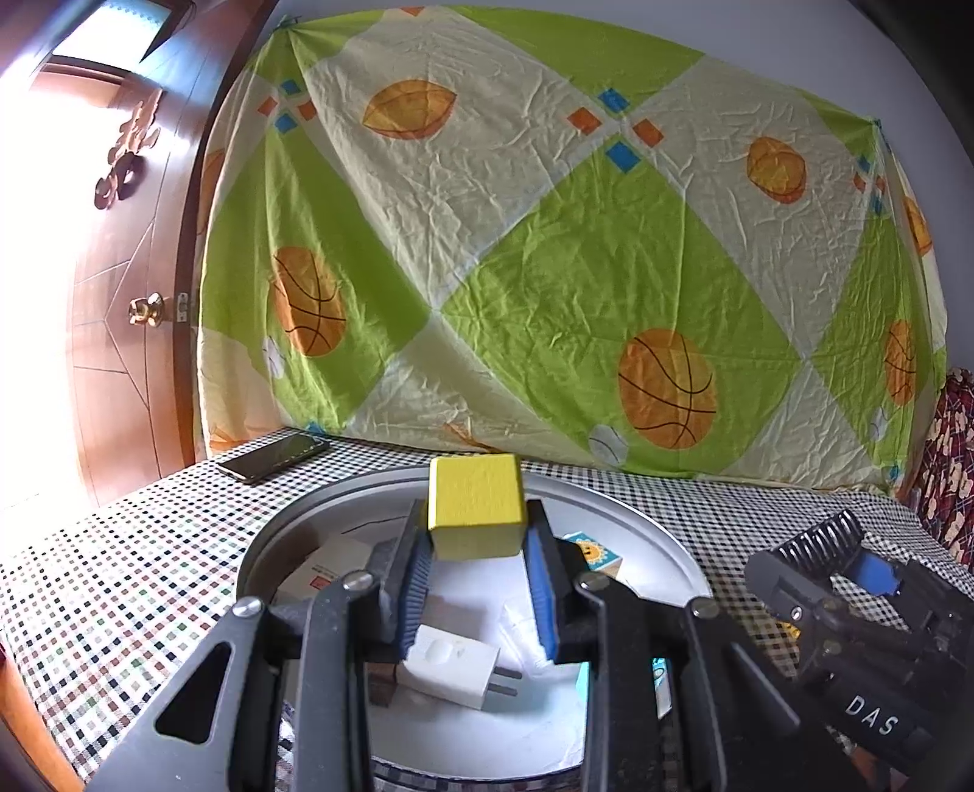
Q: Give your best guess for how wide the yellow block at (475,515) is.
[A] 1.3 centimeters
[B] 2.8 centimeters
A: [B] 2.8 centimeters
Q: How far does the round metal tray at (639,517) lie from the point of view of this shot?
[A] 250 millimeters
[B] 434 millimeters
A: [A] 250 millimeters
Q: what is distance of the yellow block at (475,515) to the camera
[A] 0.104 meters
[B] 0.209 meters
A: [A] 0.104 meters
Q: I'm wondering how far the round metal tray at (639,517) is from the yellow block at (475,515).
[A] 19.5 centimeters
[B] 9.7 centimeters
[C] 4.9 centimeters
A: [A] 19.5 centimeters
